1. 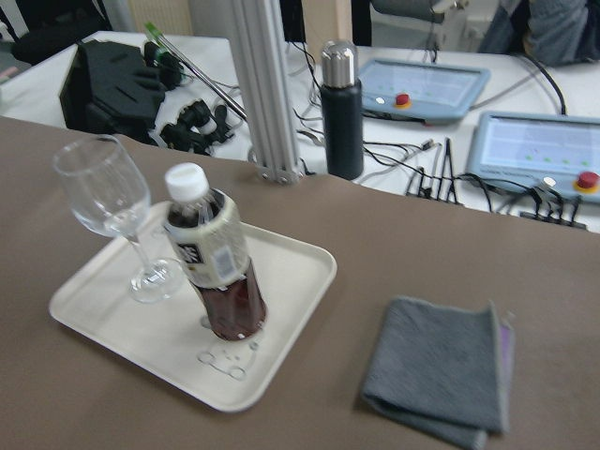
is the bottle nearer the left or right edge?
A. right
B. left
B
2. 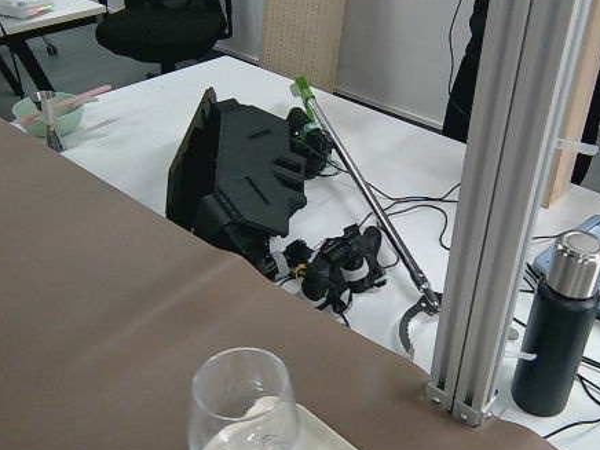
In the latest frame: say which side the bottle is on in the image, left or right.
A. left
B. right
B
